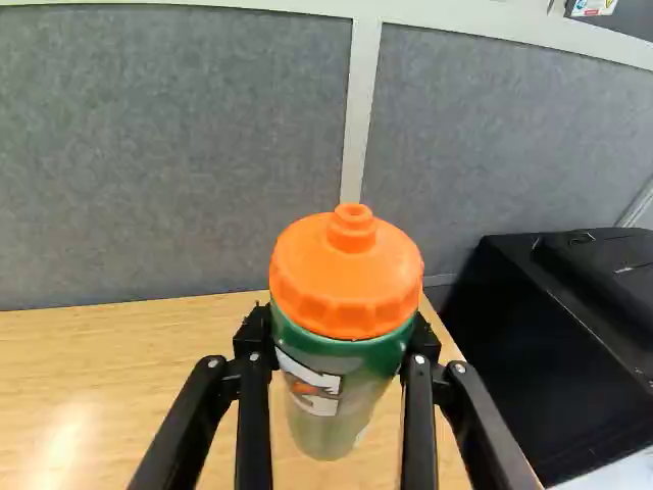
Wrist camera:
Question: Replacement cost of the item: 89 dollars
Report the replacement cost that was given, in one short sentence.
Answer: The replacement cost given is 89 dollars.

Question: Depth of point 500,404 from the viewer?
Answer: The camera is 57.4 cm from point 500,404.

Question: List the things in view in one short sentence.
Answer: In view are a bottle with an orange lid, black gripper fingers, a wooden table, grey partition panels and a black object on the right.

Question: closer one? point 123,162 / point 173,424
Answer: Point 173,424, by the look of it.

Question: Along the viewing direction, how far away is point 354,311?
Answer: Roughly 8.5 cm from the viewpoint.

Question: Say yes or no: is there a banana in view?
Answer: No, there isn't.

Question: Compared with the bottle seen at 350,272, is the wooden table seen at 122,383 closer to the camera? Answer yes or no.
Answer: no

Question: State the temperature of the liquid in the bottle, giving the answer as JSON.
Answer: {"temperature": null, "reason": "cannot tell from the photo"}

